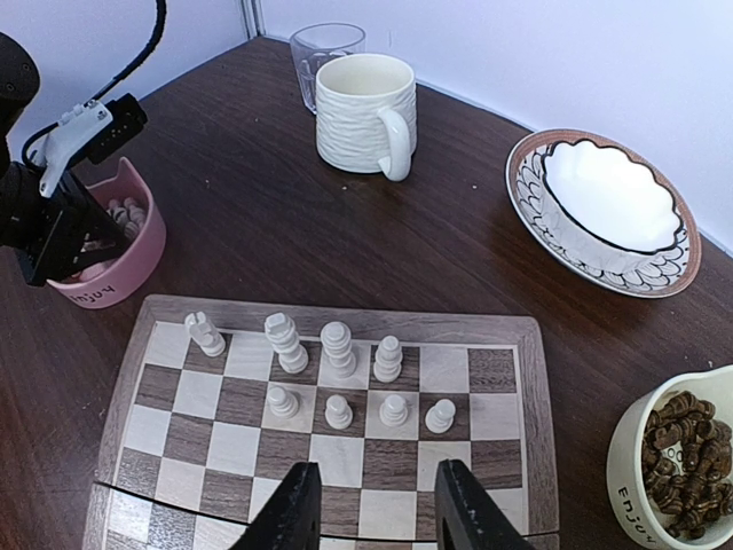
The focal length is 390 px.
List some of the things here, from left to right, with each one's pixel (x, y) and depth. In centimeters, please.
white chess piece: [199, 328]; 21.2 cm
wooden chessboard: [204, 421]; 21.1 cm
white chess piece: [281, 331]; 19.4 cm
white chess piece: [283, 403]; 19.9 cm
clear glass cup: [313, 46]; 39.4 cm
white chess piece: [336, 338]; 19.3 cm
white chess piece: [338, 413]; 19.5 cm
white ceramic mug: [365, 103]; 30.2 cm
white chess piece: [387, 368]; 21.7 cm
white chess piece: [394, 411]; 19.6 cm
white chess piece: [441, 416]; 19.3 cm
white bowl: [607, 209]; 32.0 cm
white bowl: [641, 520]; 16.4 cm
brown chess piece: [649, 457]; 19.4 cm
brown chess piece: [663, 438]; 19.7 cm
white patterned plate: [668, 273]; 27.4 cm
brown chess piece: [668, 500]; 17.1 cm

